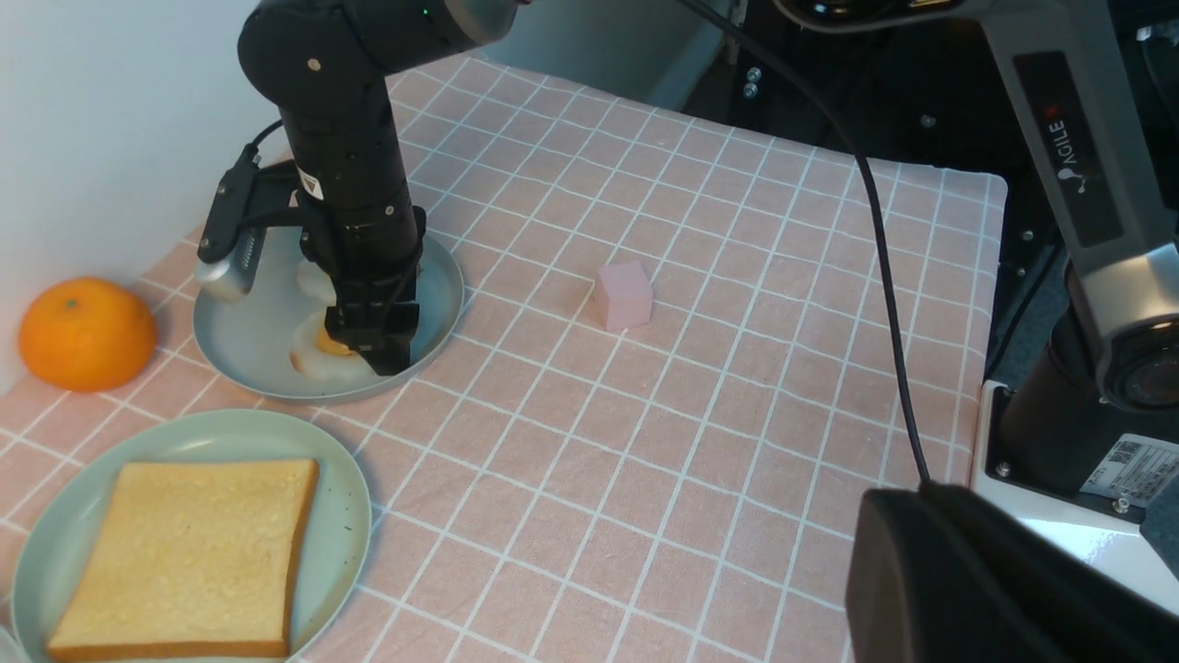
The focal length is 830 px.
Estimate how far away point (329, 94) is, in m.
0.42
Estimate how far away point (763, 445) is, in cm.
58.3
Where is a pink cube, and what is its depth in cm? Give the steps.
Location: (624, 296)
Edges: (615, 265), (632, 326)
Apparent size = √((632 - 615)² + (326 - 265)²) = 63 px
Real size ≈ 5.0 cm
Distance from the camera = focal length × real size / apparent size = 830 × 5.0 / 63 = 65.9 cm
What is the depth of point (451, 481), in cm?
54.4
